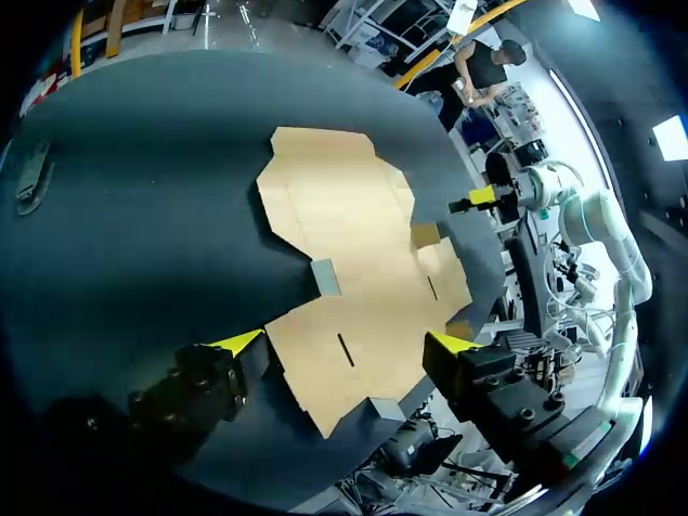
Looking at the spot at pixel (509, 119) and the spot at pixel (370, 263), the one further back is the spot at pixel (509, 119).
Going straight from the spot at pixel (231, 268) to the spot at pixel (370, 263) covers 6.6 in.
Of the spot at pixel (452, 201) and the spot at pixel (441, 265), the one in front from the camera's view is the spot at pixel (441, 265).
